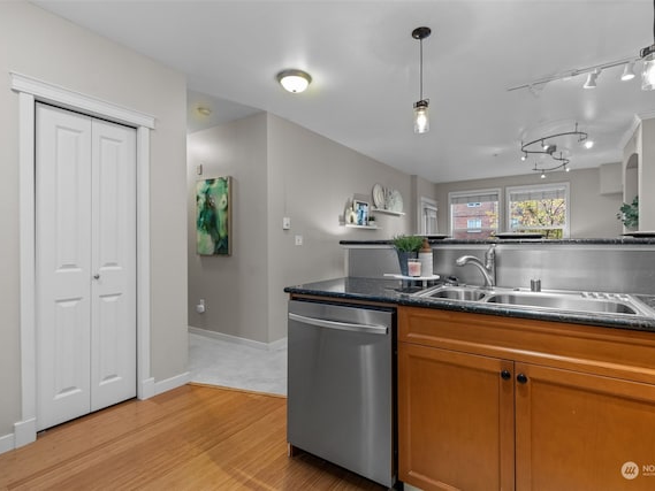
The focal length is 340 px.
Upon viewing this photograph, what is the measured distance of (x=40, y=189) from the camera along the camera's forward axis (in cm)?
209

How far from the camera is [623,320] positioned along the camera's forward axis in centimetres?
103

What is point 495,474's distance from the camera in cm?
125

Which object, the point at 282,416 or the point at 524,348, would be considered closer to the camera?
the point at 524,348

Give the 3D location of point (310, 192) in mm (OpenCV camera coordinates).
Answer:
(-203, -651, 4216)

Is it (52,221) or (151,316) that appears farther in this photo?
(151,316)

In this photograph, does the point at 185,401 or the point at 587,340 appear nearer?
the point at 587,340

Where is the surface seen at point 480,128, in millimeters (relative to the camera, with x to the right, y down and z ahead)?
(1877, -1435, 4126)

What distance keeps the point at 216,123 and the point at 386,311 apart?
3415 millimetres

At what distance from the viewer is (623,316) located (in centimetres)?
107

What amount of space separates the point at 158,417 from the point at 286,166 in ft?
8.64

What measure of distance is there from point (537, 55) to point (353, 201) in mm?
2863

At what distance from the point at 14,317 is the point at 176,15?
199 cm

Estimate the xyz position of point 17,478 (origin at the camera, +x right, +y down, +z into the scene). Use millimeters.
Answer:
(-1479, 1119, 1694)

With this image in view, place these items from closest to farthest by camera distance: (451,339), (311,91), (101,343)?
(451,339) → (101,343) → (311,91)

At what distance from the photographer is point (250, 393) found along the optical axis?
261 cm

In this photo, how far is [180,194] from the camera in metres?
2.80

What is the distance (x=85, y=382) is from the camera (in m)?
2.28

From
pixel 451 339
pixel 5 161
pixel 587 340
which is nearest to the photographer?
pixel 587 340

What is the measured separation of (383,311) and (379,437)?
1.80ft

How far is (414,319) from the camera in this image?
144 cm

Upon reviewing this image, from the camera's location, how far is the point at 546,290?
1.74 meters

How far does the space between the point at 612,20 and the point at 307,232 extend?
10.4 feet
